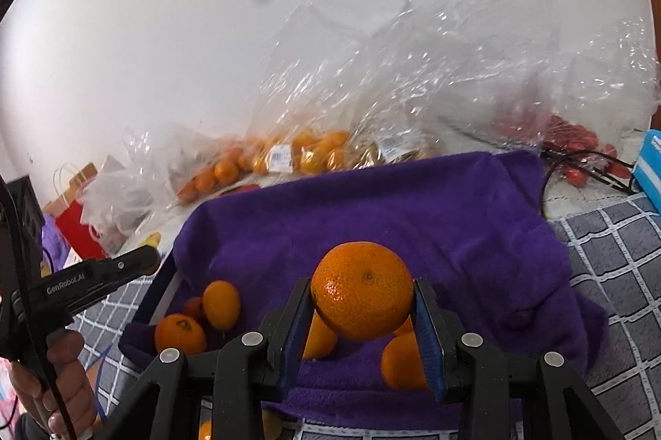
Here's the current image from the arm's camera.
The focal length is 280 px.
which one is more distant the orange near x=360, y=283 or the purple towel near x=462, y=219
purple towel
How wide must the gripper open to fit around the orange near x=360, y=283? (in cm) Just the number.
3.9
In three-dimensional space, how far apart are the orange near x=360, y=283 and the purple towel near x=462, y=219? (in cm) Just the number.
15.4
